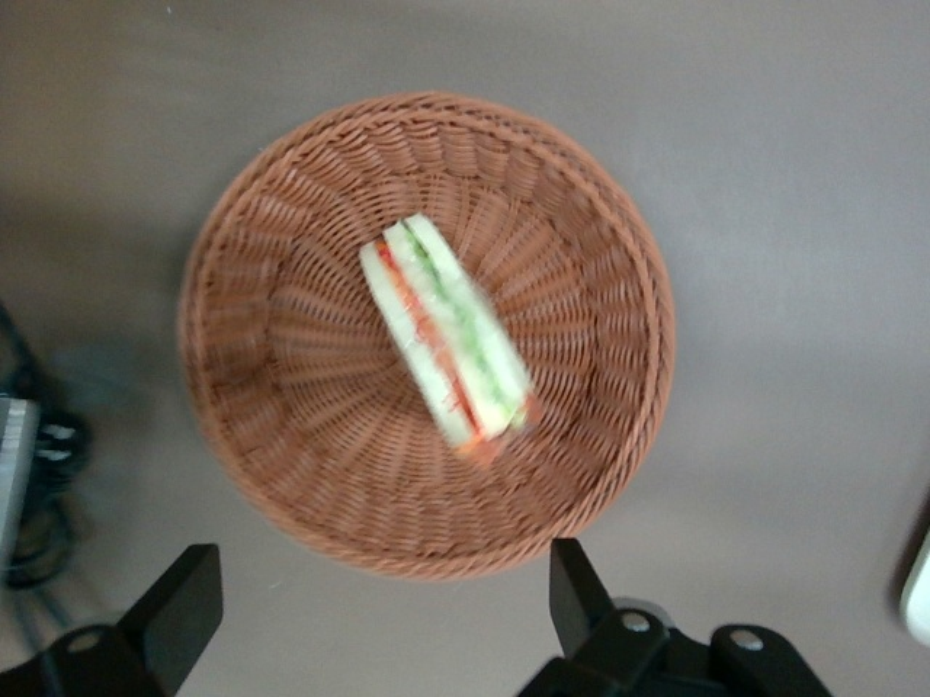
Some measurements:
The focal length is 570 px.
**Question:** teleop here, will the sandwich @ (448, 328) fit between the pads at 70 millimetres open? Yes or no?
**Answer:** yes

